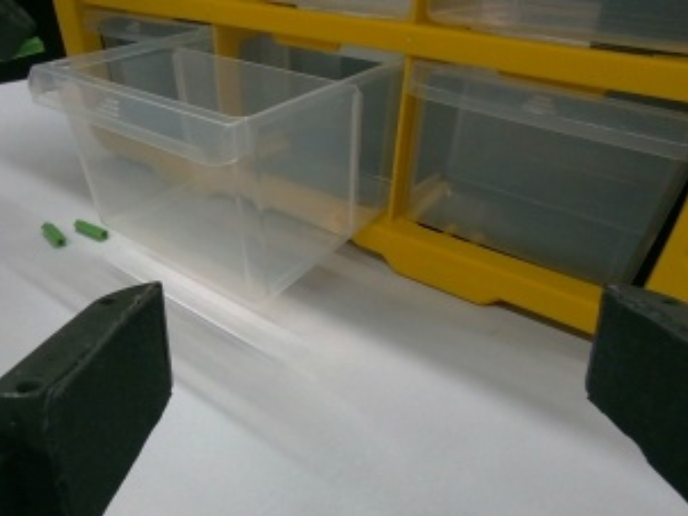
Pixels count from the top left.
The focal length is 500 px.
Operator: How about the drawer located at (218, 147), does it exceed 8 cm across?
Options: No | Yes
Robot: Yes
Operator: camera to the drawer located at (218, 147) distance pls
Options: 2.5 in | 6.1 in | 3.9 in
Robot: 6.1 in
